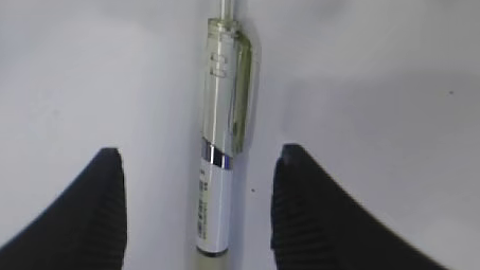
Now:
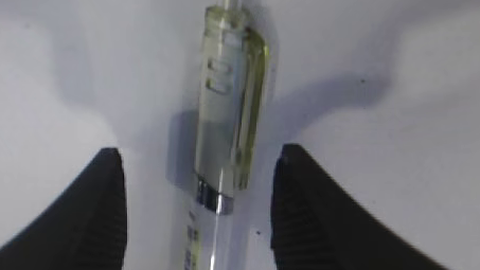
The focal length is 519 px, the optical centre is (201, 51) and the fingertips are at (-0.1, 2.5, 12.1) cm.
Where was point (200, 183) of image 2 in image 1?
[208, 146]
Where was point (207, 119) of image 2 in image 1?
[211, 97]
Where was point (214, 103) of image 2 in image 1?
[216, 84]
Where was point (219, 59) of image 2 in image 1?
[219, 53]
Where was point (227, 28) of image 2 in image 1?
[223, 31]
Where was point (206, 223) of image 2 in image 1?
[213, 176]
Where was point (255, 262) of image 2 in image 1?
[252, 214]
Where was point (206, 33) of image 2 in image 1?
[208, 36]
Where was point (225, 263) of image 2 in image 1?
[229, 208]
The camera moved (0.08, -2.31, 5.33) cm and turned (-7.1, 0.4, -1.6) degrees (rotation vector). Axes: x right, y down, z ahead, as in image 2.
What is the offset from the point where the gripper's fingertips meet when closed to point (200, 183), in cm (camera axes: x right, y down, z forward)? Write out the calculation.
In image 1: (208, 146)
Lens distortion: small
With the camera's turn undone = (208, 146) rotated by (7.1, -0.4, 1.6) degrees = (203, 81)
Shift in y = 81 - 183 = -102 px
Pixels from centre = 81 - 51 = 30 px
Depth = (focal length * move down - pixels from centre * move ahead) / shift = (519 * (-2.31) - 30 * 5.33) / (-102) = (-1198.89 - 159.9) / (-102) = -1358.79 / (-102) = 13.3 cm
Right of the camera = (x - centre x) * depth / focal length = (200 - 201) * 13.3 / 519 = 0.0 cm
Down from the camera = (y - centre y) * depth / focal length = (183 - 51) * 13.3 / 519 = 3.4 cm
From the fingertips = (right, down, depth) - fingertips = (0.0, 3.4, 13.3) - (-0.1, 2.5, 12.1) = (0.1, 0.9, 1.2) cm
Is that point where the fingertips would close? maybe
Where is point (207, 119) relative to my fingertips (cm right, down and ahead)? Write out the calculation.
In image 1: (211, 97)
Lens distortion: small
With the camera's turn undone = (211, 97) rotated by (7.1, -0.4, 1.6) degrees = (207, 33)
Shift in y = 33 - 119 = -86 px
Pixels from centre = 33 - 51 = -18 px
Depth = (focal length * move down - pixels from centre * move ahead) / shift = (519 * (-2.31) - (-18) * 5.33) / (-86) = (-1198.89 - (-95.94)) / (-86) = -1102.95 / (-86) = 12.8 cm
Right of the camera = (x - centre x) * depth / focal length = (207 - 201) * 12.8 / 519 = 0.1 cm
Down from the camera = (y - centre y) * depth / focal length = (119 - 51) * 12.8 / 519 = 1.7 cm
From the fingertips = (right, down, depth) - fingertips = (0.1, 1.7, 12.8) - (-0.1, 2.5, 12.1) = (0.2, -0.8, 0.7) cm
Is that point where the fingertips would close? maybe
